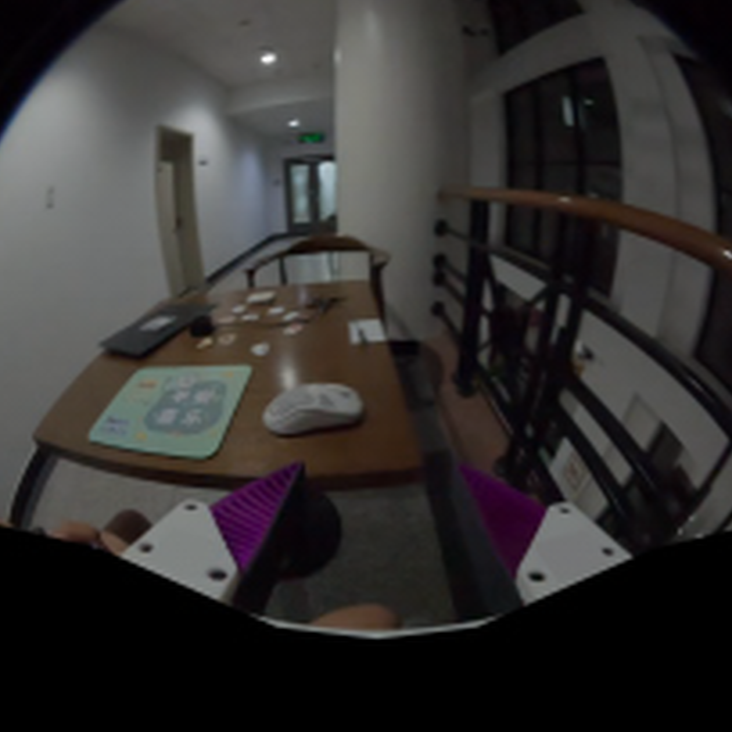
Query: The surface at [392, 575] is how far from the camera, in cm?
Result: 85.3 cm.
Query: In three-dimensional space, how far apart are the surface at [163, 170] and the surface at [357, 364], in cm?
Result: 387.1 cm.
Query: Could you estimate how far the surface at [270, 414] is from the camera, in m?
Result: 0.380 m.
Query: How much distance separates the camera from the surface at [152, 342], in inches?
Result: 23.3 in.
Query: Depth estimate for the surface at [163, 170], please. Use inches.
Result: 99.6 in.
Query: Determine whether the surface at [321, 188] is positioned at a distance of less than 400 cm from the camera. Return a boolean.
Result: False
